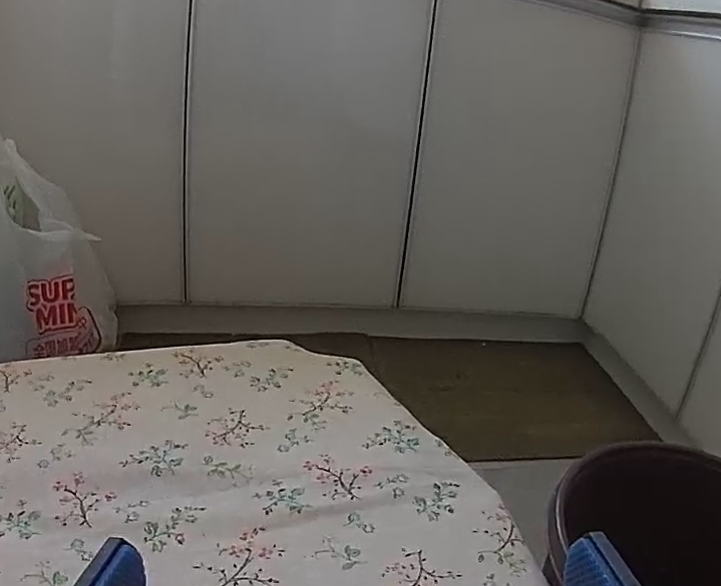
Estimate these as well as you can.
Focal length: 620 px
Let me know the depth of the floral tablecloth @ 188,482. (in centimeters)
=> 45.3 cm
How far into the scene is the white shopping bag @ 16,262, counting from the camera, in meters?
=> 0.854 m
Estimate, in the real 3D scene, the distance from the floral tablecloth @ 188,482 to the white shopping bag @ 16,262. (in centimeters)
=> 60.0 cm
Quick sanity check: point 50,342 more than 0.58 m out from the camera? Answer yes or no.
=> Yes
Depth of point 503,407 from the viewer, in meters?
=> 1.088 m
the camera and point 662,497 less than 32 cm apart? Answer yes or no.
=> No
